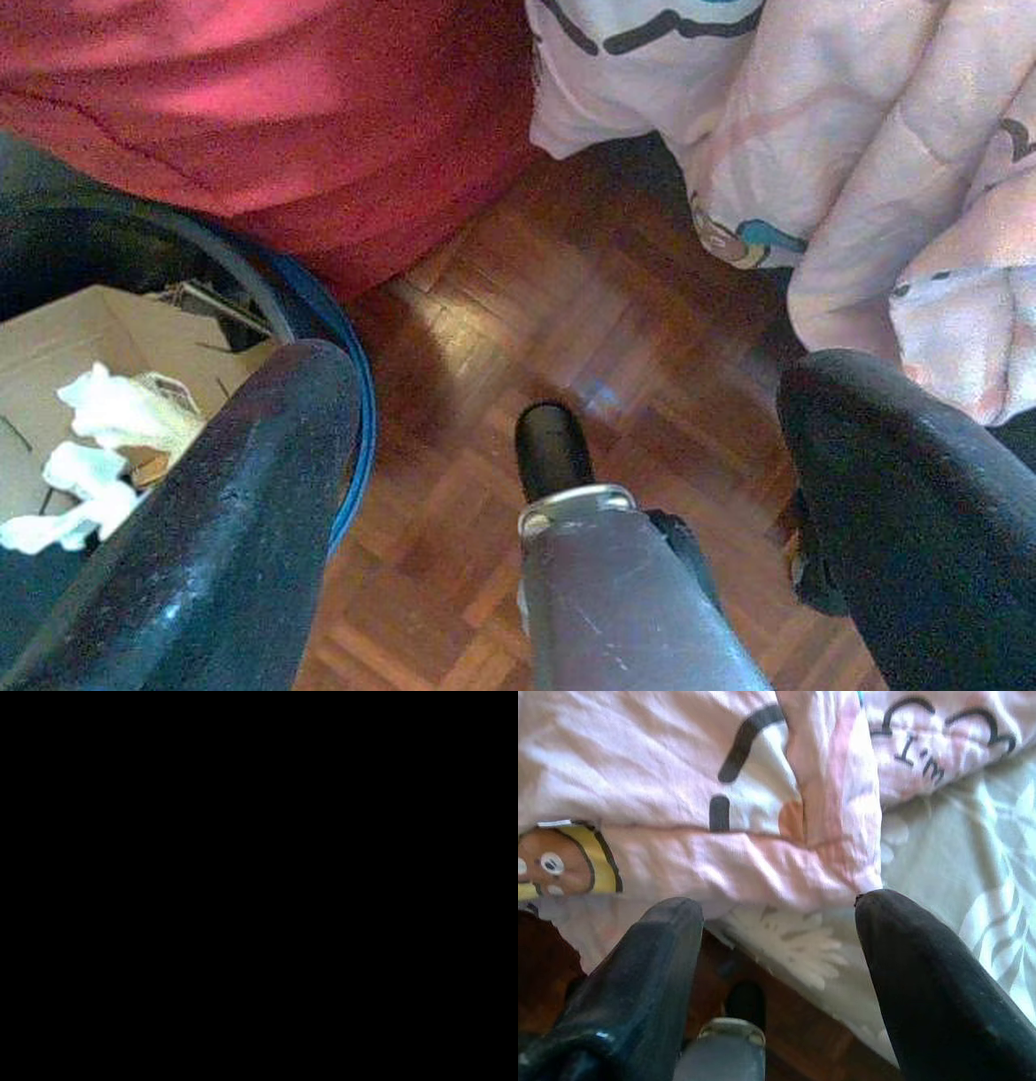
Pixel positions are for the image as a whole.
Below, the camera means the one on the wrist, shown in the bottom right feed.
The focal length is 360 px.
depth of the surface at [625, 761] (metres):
0.206
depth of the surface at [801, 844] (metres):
0.224
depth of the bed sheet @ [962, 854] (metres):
0.271
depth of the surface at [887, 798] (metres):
0.243
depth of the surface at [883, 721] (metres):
0.227
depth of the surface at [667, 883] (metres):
0.229
